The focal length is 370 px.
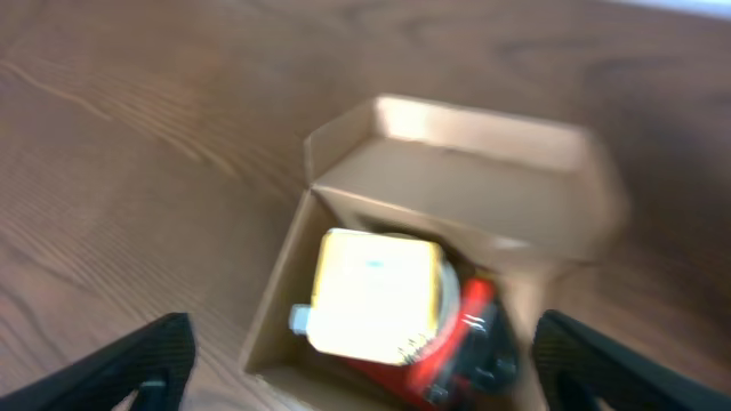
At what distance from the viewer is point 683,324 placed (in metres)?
0.288

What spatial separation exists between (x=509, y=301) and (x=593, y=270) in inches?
2.97

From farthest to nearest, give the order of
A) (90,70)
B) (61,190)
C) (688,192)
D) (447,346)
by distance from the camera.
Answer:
(90,70), (61,190), (688,192), (447,346)

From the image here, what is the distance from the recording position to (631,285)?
30.4 centimetres

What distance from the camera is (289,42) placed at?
1.552 ft

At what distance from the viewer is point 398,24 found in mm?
447

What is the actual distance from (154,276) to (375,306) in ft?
0.922

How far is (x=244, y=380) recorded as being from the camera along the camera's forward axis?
340mm

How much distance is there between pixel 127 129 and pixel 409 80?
1.204 ft

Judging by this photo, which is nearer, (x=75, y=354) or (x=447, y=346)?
(x=447, y=346)

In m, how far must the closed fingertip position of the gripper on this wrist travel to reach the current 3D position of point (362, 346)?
0.146

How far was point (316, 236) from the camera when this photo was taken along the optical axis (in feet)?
0.998

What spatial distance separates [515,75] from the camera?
39.2cm

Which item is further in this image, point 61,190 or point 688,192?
point 61,190

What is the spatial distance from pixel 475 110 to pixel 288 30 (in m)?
0.267

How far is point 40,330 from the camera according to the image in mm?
402

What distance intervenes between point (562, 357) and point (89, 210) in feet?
1.719

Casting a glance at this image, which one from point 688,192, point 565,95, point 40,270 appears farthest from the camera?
point 40,270

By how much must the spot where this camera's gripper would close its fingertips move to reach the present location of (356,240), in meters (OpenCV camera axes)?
(-0.003, -0.010, 0.161)

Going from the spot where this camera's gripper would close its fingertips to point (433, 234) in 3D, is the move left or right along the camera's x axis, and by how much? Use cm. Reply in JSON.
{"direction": "right", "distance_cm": 5.4}

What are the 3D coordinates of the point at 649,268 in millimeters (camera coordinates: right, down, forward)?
(239, 54, 305)

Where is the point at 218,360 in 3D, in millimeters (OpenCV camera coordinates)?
(-137, 149, 352)

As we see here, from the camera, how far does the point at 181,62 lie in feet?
1.645

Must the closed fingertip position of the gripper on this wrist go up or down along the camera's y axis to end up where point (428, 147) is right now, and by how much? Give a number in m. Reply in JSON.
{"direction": "up", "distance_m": 0.092}

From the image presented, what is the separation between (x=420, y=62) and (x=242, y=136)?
224mm

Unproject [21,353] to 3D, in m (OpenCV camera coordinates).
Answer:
(-0.368, 0.161, 0.397)
